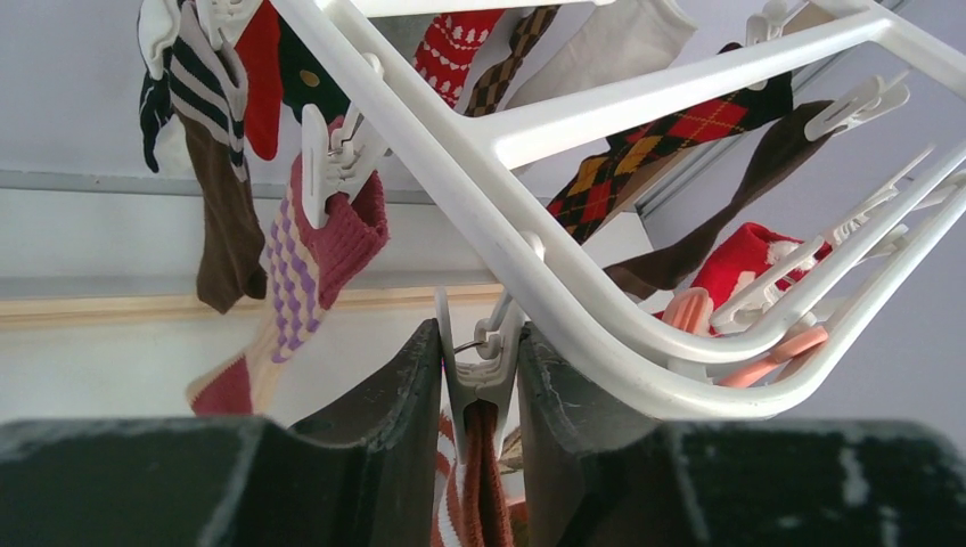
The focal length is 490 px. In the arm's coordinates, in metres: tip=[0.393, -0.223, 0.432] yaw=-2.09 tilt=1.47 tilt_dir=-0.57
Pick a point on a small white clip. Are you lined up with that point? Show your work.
Small white clip: pixel (874, 97)
Where the gripper would land if lowered vertically: (480, 333)
Gap right in the picture: about 0.223 m
Gap up in the picture: about 0.169 m
Picture right, in the arm's axes = (cos(yaw), sin(yaw)) = (cos(-2.09), sin(-2.09)) = (-0.496, -0.868)
Picture up, in the arm's axes = (-sin(yaw), cos(yaw)) = (0.868, -0.496)
Move = gap right * picture right + gap up * picture up = 0.223 * (-0.496, -0.868) + 0.169 * (0.868, -0.496) = (0.036, -0.277) m
Goal = tip + move = (0.393, -0.223) + (0.036, -0.277) = (0.429, -0.500) m
Length of the move = sqrt(0.036^2 + (-0.277)^2) = 0.279 m
Lined up (within 0.02 m)? 0.279 >= 0.02, so no
